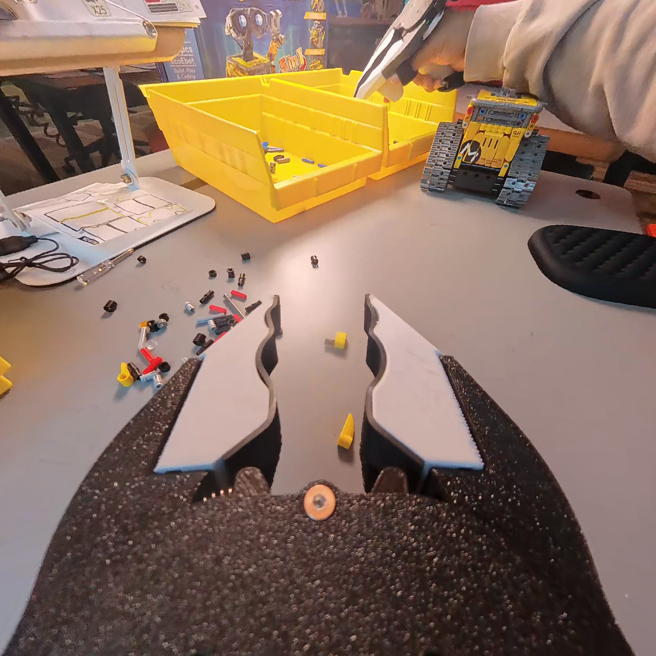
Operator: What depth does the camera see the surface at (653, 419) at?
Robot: Its depth is about 197 millimeters.
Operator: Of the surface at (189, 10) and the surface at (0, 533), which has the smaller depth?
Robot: The closer one is the surface at (0, 533).
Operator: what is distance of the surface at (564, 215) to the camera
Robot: That's 406 millimeters.
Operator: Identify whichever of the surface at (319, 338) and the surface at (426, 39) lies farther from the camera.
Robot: The surface at (426, 39) is deeper.
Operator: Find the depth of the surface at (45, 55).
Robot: The surface at (45, 55) sits about 216 millimeters away.
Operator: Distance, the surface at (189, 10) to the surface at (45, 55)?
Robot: I'd say 166 millimeters.
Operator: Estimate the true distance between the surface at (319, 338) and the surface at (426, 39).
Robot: Looks like 464 millimeters.
